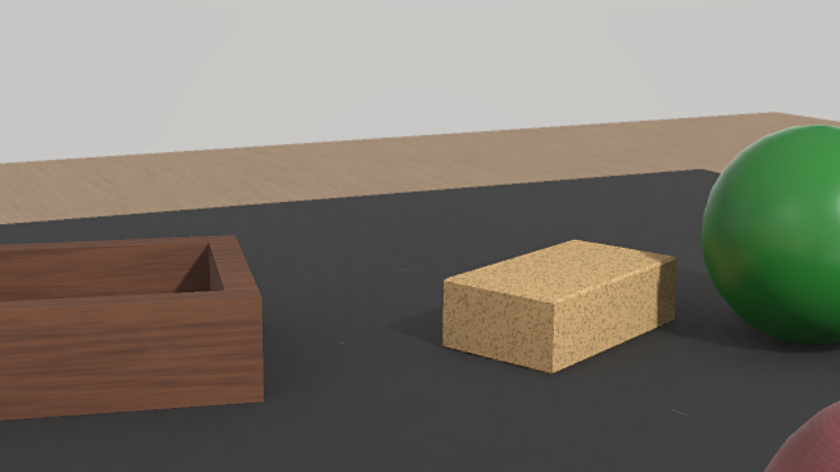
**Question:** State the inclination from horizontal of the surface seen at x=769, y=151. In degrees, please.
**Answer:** 36

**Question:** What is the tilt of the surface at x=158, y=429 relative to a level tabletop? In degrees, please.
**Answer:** 0

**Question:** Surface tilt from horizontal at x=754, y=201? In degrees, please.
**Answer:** 64

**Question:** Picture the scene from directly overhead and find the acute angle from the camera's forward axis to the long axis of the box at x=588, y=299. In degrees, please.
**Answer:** 39

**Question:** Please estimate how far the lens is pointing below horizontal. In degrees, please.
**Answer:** 12

